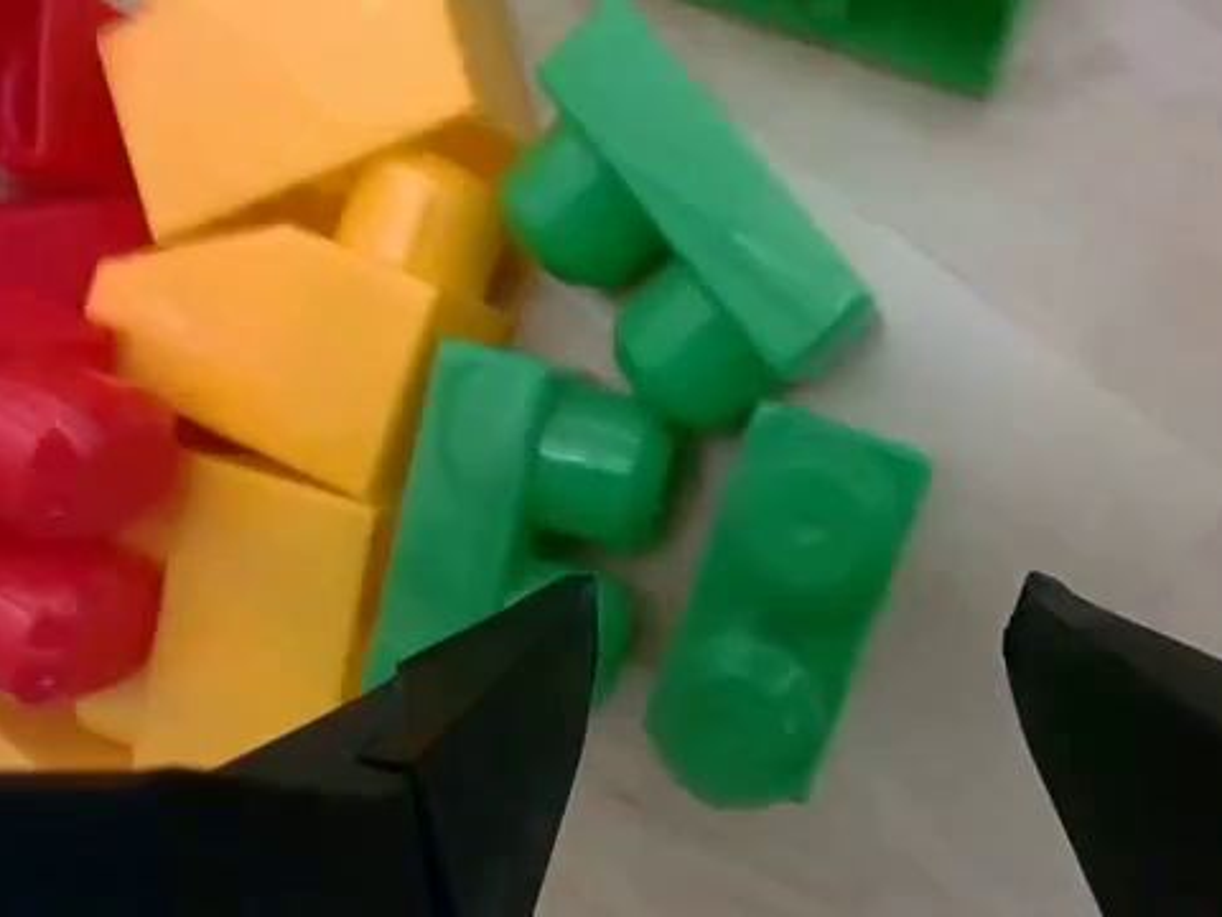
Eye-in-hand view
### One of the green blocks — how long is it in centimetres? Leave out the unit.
6.6

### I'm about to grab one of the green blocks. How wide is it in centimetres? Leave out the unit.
3.0

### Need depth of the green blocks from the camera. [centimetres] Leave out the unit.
13.5

